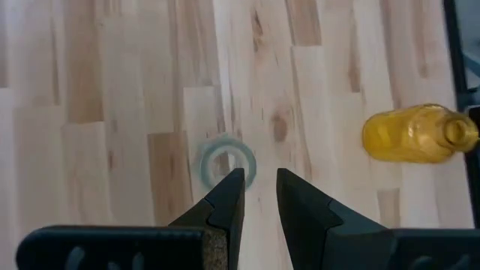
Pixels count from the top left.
Input: In 3D, how far are the fingertips from the yellow vase in metres? Tell me briefly.
Output: Around 0.199 meters, I'd say.
